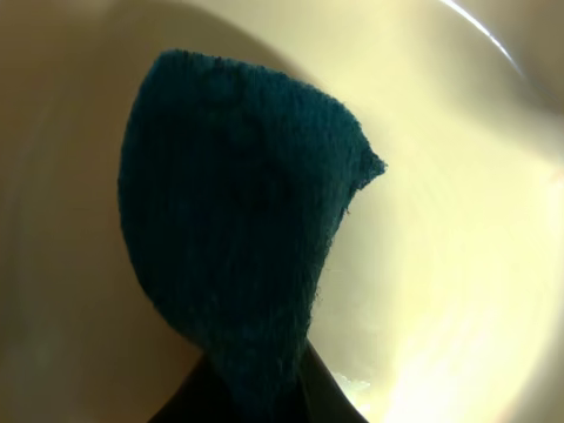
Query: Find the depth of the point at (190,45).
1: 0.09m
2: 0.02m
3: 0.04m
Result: 1
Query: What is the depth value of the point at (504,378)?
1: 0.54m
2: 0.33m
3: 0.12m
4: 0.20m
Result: 3
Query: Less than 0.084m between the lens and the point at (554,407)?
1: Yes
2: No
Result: 2
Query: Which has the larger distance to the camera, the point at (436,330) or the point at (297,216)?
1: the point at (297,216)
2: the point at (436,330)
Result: 2
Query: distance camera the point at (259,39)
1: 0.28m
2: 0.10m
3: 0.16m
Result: 2
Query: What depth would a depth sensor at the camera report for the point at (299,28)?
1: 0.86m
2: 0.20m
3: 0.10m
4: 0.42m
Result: 3
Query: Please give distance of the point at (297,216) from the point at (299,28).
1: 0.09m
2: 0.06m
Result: 2
